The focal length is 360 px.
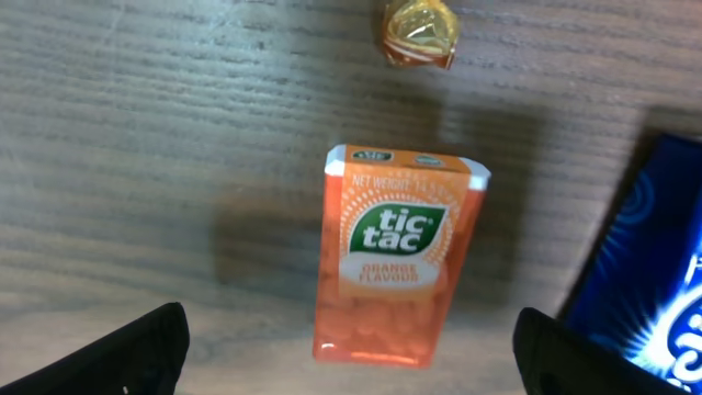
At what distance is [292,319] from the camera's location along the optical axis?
112 millimetres

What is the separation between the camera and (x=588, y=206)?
9.7 cm

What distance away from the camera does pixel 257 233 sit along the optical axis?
0.100 m

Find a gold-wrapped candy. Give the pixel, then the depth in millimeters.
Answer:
[417, 32], 78 millimeters

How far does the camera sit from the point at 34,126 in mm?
88

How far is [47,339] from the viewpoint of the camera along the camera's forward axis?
0.380 feet

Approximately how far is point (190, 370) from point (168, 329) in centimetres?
3.9

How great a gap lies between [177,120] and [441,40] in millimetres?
66

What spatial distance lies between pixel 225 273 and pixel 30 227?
0.182ft

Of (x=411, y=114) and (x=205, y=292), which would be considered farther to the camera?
(x=205, y=292)

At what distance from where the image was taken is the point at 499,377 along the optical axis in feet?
0.401

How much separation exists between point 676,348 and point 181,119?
0.443ft

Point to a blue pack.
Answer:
(647, 273)

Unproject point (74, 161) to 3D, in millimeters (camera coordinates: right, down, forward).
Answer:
(-70, -10, 92)

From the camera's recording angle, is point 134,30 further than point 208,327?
No

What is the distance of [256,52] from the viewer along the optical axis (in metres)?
0.082

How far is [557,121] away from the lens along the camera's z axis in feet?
0.286

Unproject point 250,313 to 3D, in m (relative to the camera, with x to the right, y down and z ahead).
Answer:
(-0.029, 0.036, 0.111)
